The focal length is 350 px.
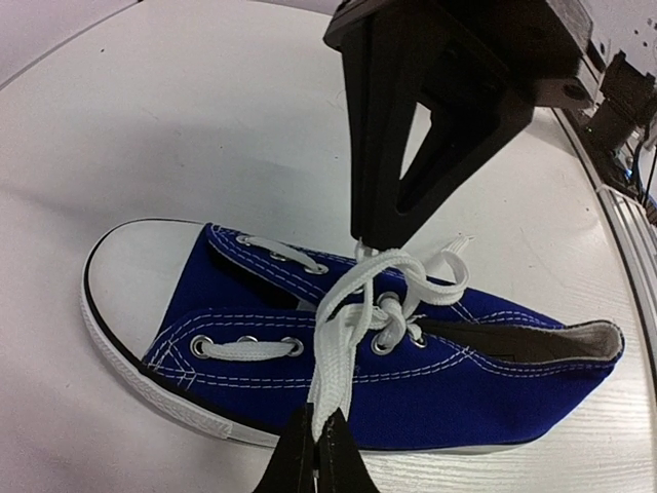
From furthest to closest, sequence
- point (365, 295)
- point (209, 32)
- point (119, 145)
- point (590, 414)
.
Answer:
point (209, 32), point (119, 145), point (590, 414), point (365, 295)

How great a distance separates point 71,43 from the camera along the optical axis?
1.078 ft

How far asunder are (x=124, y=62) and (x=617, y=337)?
1.515 ft

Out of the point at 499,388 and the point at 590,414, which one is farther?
the point at 590,414

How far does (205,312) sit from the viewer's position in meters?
0.12

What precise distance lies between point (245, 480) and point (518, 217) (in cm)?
27.5

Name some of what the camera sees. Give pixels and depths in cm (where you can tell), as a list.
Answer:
- lace strand (331, 380)
- shoe (472, 401): 12.8 cm

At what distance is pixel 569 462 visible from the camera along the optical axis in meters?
0.14

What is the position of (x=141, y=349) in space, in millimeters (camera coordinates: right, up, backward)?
(-70, -43, -120)

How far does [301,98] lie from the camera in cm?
30.6

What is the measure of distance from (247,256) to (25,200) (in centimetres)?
18.8

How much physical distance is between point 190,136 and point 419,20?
21.0cm

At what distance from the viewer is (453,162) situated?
0.12 metres

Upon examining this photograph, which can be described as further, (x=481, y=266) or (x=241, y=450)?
(x=481, y=266)

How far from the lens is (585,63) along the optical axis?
0.256 feet

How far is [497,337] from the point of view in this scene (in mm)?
133

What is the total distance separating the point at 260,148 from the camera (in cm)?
25.2

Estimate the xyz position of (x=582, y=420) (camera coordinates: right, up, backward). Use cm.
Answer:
(17.2, -11.8, -16.3)
